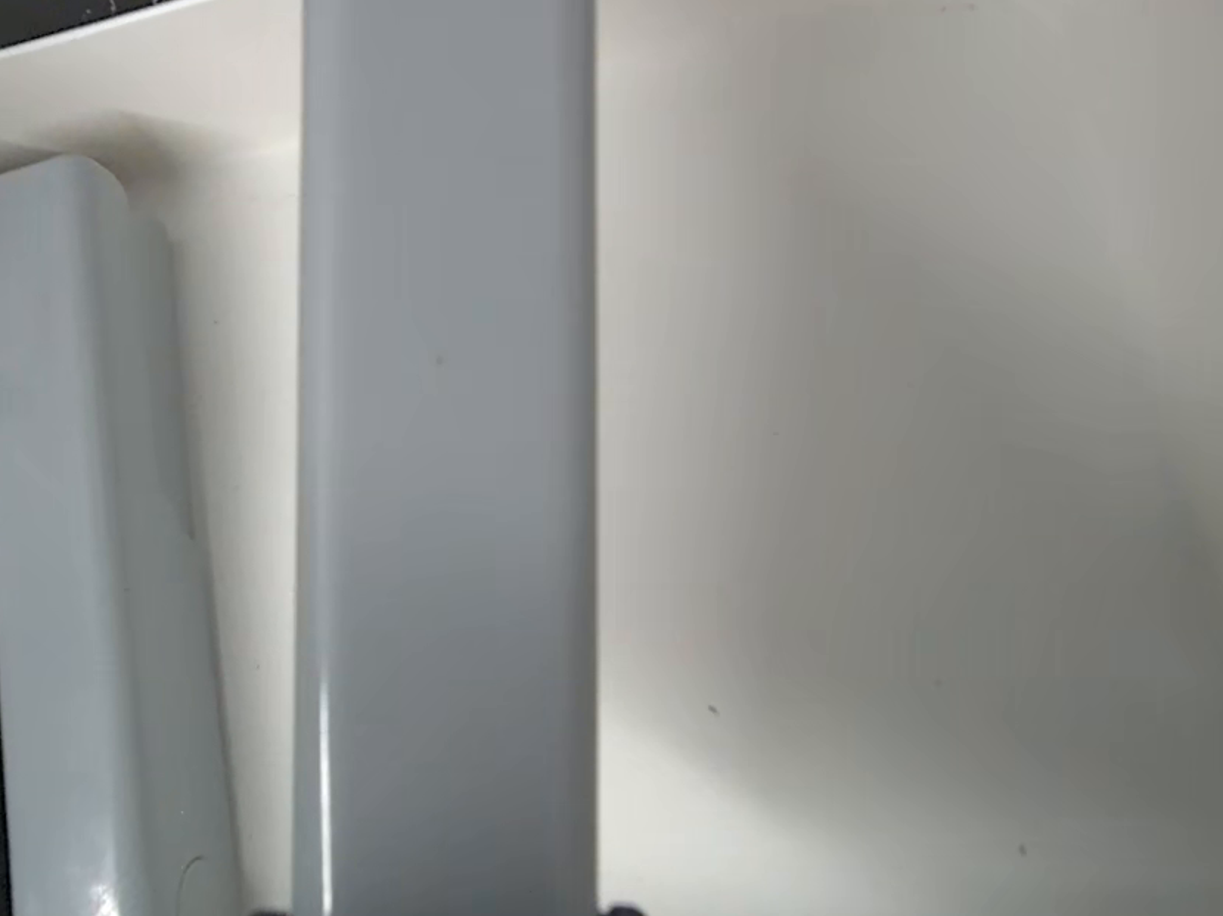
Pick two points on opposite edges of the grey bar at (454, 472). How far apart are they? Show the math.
Actual size ≈ 2.3 cm
Edge pixels: (302, 471), (594, 474)
Size in pixels = √((594 - 302)² + (474 - 471)²) = 292 px
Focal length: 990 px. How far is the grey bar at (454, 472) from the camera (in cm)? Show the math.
Depth = focal length × actual size / size in pixels = 990 × 2.3 / 292 = 7.8 cm
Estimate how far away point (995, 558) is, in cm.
16.6
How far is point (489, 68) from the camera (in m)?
0.081
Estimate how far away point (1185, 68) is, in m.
0.154
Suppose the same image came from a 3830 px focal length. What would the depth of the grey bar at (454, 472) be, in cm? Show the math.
Depth = focal length × actual size / size in pixels = 3830 × 2.3 / 292 = 30.2 cm
